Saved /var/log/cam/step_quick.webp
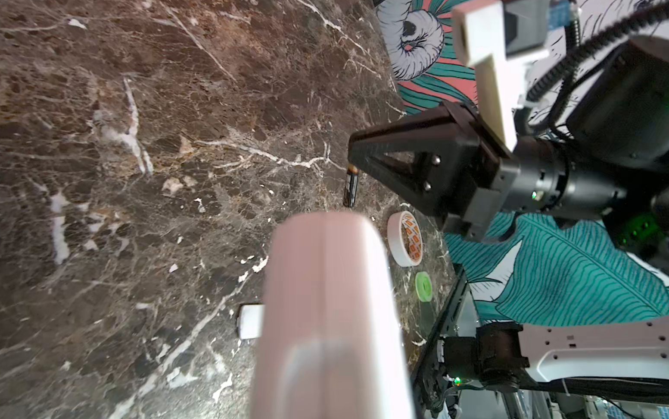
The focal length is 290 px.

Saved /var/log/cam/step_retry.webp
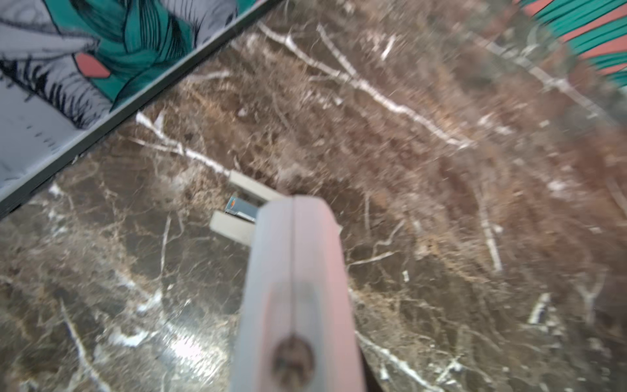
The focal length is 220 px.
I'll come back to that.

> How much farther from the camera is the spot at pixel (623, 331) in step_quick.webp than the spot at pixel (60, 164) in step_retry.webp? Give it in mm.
146 millimeters.
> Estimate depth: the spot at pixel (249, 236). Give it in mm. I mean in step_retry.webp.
171 millimeters.
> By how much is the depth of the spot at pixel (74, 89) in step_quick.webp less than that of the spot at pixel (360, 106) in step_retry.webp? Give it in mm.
57 millimeters.
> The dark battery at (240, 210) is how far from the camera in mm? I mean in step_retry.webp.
177 millimeters.
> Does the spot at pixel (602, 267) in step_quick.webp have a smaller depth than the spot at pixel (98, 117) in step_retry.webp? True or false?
False.
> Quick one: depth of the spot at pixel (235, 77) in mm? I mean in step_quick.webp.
306 millimeters.
